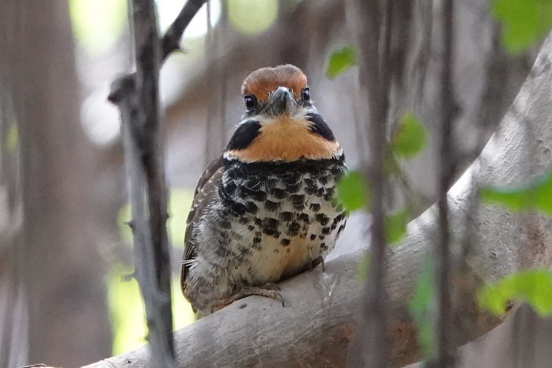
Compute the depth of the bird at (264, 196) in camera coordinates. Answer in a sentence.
The bird at (264, 196) sits 42.7 cm from the camera.
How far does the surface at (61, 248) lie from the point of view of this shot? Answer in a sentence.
Judging by eye, the surface at (61, 248) is 57.8 cm from the camera.
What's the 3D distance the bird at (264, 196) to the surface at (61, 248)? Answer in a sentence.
The distance separating the bird at (264, 196) and the surface at (61, 248) is roughly 20.5 cm.
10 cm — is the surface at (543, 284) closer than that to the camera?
no
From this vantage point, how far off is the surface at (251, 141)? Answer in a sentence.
In this image, the depth of the surface at (251, 141) is roughly 44.8 cm.
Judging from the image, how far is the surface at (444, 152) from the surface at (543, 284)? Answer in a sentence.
A straight line from the surface at (444, 152) to the surface at (543, 284) would be 5.7 cm long.
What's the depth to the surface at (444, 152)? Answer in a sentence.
The surface at (444, 152) sits 23.5 cm from the camera.
